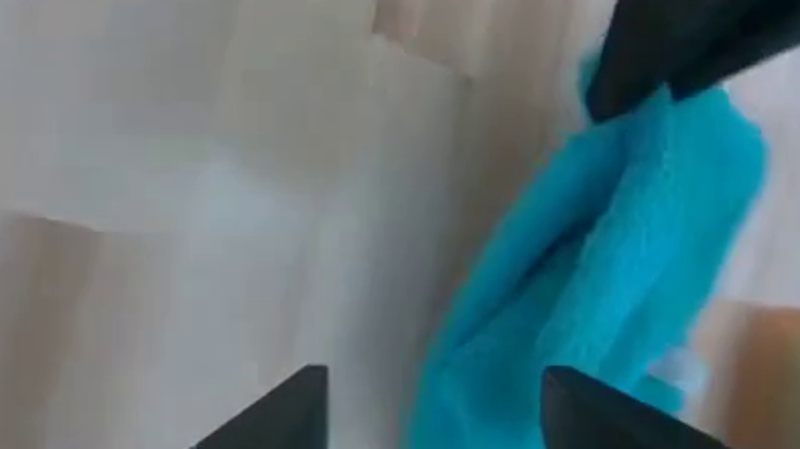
How far apart sideways are the gripper tips and the teal towel near <585, 303>, and in what direction, in metres? -> right: 0.039m
